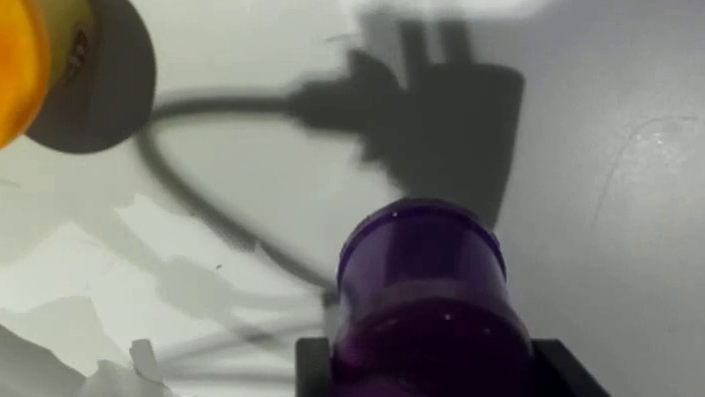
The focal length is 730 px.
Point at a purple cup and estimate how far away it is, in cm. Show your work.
Position in the image: (430, 310)
Endpoints: (331, 344), (524, 326)
Size in pixels = √((524 - 331)² + (344 - 326)²) = 194 px
True size ≈ 3.9 cm
Depth = focal length · true size / size in pixels = 730 · 3.9 / 194 = 14.7 cm
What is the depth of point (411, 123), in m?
0.209
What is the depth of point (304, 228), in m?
0.227
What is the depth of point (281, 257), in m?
0.232
